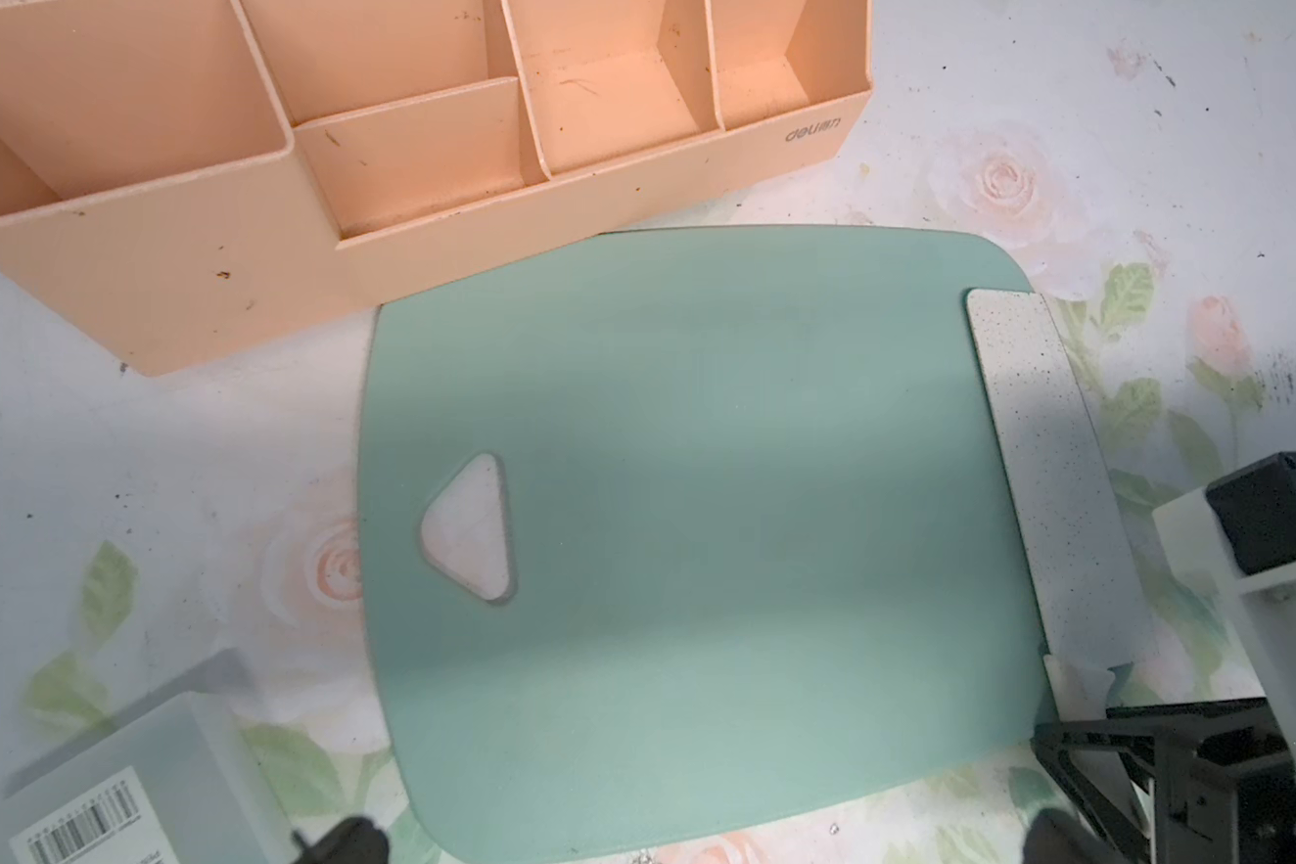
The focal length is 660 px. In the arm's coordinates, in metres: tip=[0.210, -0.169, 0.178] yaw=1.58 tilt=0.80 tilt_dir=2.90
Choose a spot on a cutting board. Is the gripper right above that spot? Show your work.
Cutting board: pixel (699, 534)
Where the gripper would land: (597, 705)
Offset right in the picture: about 0.041 m
Offset up in the picture: about 0.063 m
Picture right, in the arm's axes = (cos(yaw), sin(yaw)) = (cos(1.58), sin(1.58)) = (-0.009, 1.000)
Picture up, in the arm's axes = (-sin(yaw), cos(yaw)) = (-1.000, -0.009)
Move = offset right * picture right + offset up * picture up = 0.041 * (-0.009, 1.000) + 0.063 * (-1.000, -0.009) = (-0.063, 0.040) m
Goal = tip + move = (0.210, -0.169) + (-0.063, 0.040) = (0.147, -0.129) m
Length of the move = sqrt((-0.063)^2 + 0.040^2) = 0.075 m
Lined up (within 0.02 m)? 0.075 >= 0.02, so no
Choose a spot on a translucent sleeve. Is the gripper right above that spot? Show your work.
Translucent sleeve: pixel (110, 830)
Where the gripper would land: (597, 705)
Offset right in the picture: about -0.144 m
Offset up in the picture: about -0.029 m
Picture right, in the arm's axes = (cos(yaw), sin(yaw)) = (cos(1.58), sin(1.58)) = (-0.009, 1.000)
Picture up, in the arm's axes = (-sin(yaw), cos(yaw)) = (-1.000, -0.009)
Move = offset right * picture right + offset up * picture up = -0.144 * (-0.009, 1.000) + (-0.029) * (-1.000, -0.009) = (0.030, -0.144) m
Goal = tip + move = (0.210, -0.169) + (0.030, -0.144) = (0.240, -0.313) m
Length of the move = sqrt(0.030^2 + (-0.144)^2) = 0.147 m
Lined up (within 0.02 m)? 0.147 >= 0.02, so no
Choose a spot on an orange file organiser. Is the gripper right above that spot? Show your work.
Orange file organiser: pixel (395, 126)
Where the gripper would land: (597, 705)
Offset right in the picture: about -0.085 m
Offset up in the picture: about 0.185 m
Picture right, in the arm's axes = (cos(yaw), sin(yaw)) = (cos(1.58), sin(1.58)) = (-0.009, 1.000)
Picture up, in the arm's axes = (-sin(yaw), cos(yaw)) = (-1.000, -0.009)
Move = offset right * picture right + offset up * picture up = -0.085 * (-0.009, 1.000) + 0.185 * (-1.000, -0.009) = (-0.184, -0.087) m
Goal = tip + move = (0.210, -0.169) + (-0.184, -0.087) = (0.026, -0.256) m
Length of the move = sqrt((-0.184)^2 + (-0.087)^2) = 0.204 m
Lined up (within 0.02 m)? 0.204 >= 0.02, so no
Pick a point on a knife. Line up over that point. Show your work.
Knife: pixel (1041, 454)
Where the gripper would land: (597, 705)
Offset right in the picture: about 0.217 m
Offset up in the picture: about 0.107 m
Picture right, in the arm's axes = (cos(yaw), sin(yaw)) = (cos(1.58), sin(1.58)) = (-0.009, 1.000)
Picture up, in the arm's axes = (-sin(yaw), cos(yaw)) = (-1.000, -0.009)
Move = offset right * picture right + offset up * picture up = 0.217 * (-0.009, 1.000) + 0.107 * (-1.000, -0.009) = (-0.109, 0.216) m
Goal = tip + move = (0.210, -0.169) + (-0.109, 0.216) = (0.101, 0.047) m
Length of the move = sqrt((-0.109)^2 + 0.216^2) = 0.242 m
Lined up before moving (within 0.02 m)? 0.242 >= 0.02, so no
